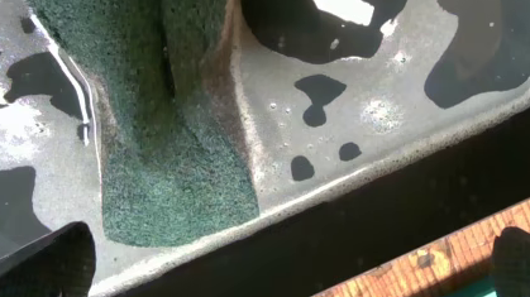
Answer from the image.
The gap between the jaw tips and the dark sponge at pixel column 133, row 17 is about 6.4 cm.
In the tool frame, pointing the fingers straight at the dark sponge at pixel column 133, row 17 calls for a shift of 3.6 cm left and 4.8 cm up.
